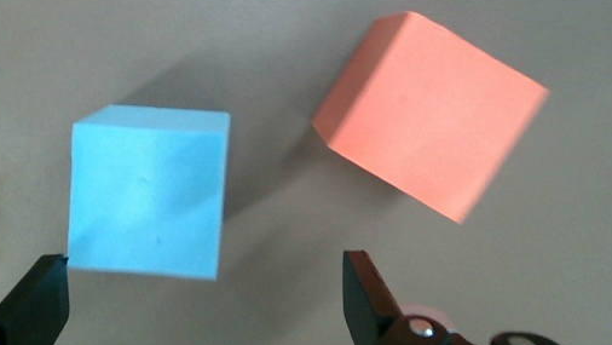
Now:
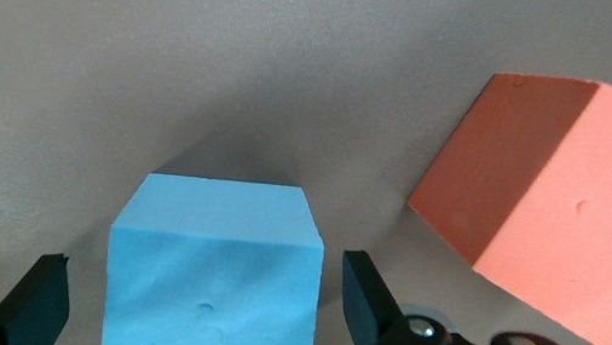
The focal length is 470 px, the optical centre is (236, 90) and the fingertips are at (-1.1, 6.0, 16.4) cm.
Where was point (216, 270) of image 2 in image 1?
[149, 154]
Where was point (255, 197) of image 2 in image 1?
[190, 117]
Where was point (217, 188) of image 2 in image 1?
[160, 111]
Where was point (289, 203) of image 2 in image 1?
[213, 117]
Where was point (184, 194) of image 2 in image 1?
[134, 114]
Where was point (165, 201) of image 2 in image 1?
[117, 115]
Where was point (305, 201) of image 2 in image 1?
[229, 120]
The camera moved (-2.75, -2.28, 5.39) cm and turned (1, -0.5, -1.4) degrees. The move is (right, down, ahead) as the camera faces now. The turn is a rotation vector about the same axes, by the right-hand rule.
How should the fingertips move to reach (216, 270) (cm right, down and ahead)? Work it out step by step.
Match in image 1: (149, 154)
Lens distortion: small
With the camera's turn undone = (149, 154) rotated by (-1, 0.5, 1.4) degrees = (151, 160)
Parallax in y = 160 - 270 = -110 px
Pixels from centre = 160 - 90 = 70 px
Depth = (focal length * move down - pixels from centre * move ahead) / parallax = (470 * (-2.28) - 70 * 5.39) / (-110) = (-1071.6 - 377.3) / (-110) = -1448.9 / (-110) = 13.2 cm
Right of the camera = (x - centre x) * depth / focal length = (216 - 236) * 13.2 / 470 = -0.6 cm
Down from the camera = (y - centre y) * depth / focal length = (270 - 90) * 13.2 / 470 = 5.1 cm
Offset = (right, down, depth) - fingertips = (-0.6, 5.1, 13.2) - (-1.1, 6.0, 16.4) = (0.5, -0.9, -3.2) cm
Between the fingers? maybe
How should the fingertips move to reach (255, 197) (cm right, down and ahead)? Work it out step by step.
Match in image 1: (190, 117)
Lens distortion: small
With the camera's turn undone = (190, 117) rotated by (-1, 0.5, 1.4) degrees = (193, 124)
Parallax in y = 124 - 197 = -73 px
Pixels from centre = 124 - 90 = 34 px
Depth = (focal length * move down - pixels from centre * move ahead) / parallax = (470 * (-2.28) - 34 * 5.39) / (-73) = (-1071.6 - 183.26) / (-73) = -1254.86 / (-73) = 17.2 cm
Right of the camera = (x - centre x) * depth / focal length = (255 - 236) * 17.2 / 470 = 0.7 cm
Down from the camera = (y - centre y) * depth / focal length = (197 - 90) * 17.2 / 470 = 3.9 cm
Offset = (right, down, depth) - fingertips = (0.7, 3.9, 17.2) - (-1.1, 6.0, 16.4) = (1.8, -2.1, 0.8) cm
Between the fingers? no
